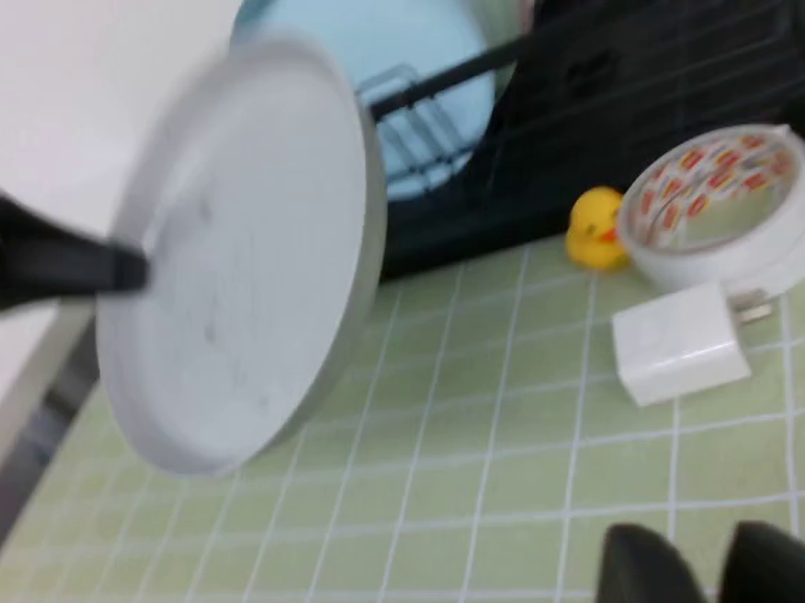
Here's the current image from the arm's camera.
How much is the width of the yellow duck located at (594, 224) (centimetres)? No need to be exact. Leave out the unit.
3
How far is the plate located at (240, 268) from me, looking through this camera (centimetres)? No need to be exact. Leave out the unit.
38
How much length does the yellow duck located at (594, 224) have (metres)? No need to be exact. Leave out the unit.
0.04
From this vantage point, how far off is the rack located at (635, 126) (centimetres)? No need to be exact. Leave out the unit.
49
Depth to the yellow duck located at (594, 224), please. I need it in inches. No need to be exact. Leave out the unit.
18
